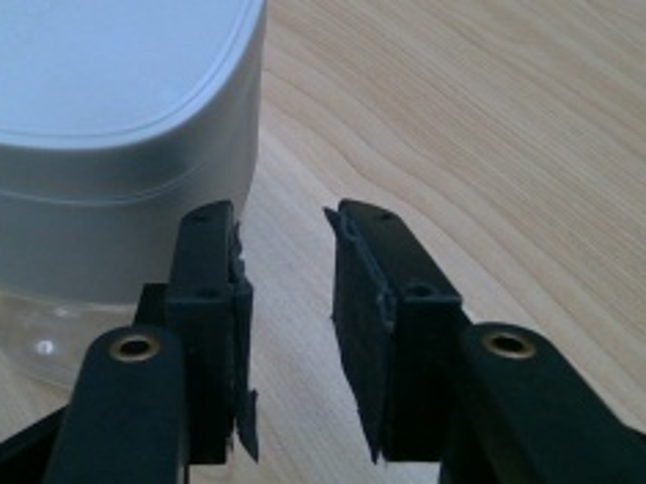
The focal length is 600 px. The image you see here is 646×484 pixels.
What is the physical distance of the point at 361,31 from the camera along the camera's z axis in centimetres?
29.4

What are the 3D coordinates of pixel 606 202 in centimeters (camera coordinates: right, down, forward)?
(11.2, -1.7, 25.8)

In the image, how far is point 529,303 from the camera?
8.86 inches

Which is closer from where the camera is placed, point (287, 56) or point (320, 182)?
point (320, 182)

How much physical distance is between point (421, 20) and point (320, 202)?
13.1 centimetres

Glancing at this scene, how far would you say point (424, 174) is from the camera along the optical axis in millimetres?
250

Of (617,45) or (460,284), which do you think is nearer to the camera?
(460,284)

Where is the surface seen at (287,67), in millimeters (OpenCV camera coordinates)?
(-17, -80, 271)

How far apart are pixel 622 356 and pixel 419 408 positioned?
0.17 m

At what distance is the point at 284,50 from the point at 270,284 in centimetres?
12.5

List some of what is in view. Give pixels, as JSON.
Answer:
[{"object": "lid", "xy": [26, 15]}]

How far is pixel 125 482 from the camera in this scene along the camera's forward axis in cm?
4.9

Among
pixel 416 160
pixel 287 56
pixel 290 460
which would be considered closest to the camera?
pixel 290 460

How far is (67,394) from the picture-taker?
6.95 inches

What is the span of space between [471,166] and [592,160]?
5.4cm

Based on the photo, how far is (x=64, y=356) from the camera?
181 mm

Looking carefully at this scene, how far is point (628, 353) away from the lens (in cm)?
22.2

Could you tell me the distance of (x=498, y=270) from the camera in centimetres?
23.1
